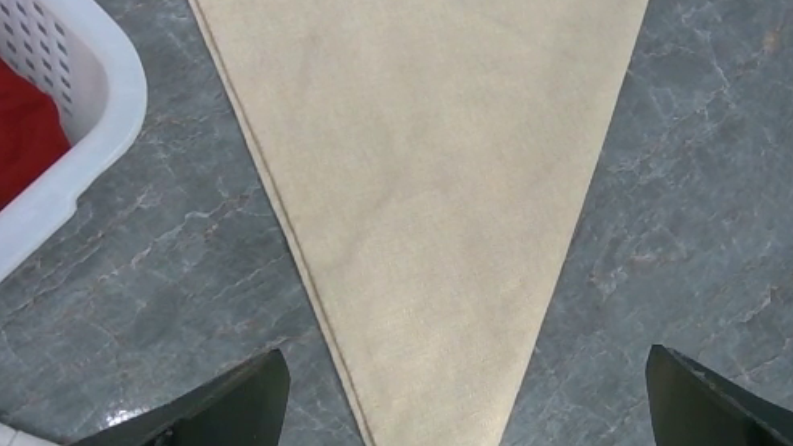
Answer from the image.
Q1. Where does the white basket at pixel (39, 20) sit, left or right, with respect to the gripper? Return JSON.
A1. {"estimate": "left"}

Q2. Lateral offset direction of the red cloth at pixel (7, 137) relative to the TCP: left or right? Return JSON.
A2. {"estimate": "left"}

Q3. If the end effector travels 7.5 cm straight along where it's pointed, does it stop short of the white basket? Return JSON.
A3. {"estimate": true}

